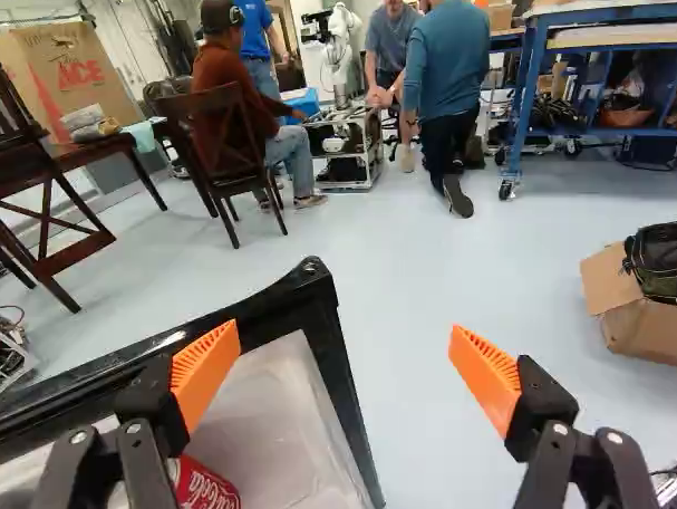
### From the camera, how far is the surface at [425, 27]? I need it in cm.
156.5 cm or so.

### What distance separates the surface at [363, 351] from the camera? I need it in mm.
About 1045 mm from the camera.

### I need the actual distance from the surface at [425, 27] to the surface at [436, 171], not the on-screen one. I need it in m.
They're about 0.879 m apart.

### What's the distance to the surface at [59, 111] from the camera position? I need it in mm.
I'd say 1666 mm.

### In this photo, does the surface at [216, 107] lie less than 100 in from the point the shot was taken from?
Yes

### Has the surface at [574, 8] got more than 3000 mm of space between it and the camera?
No

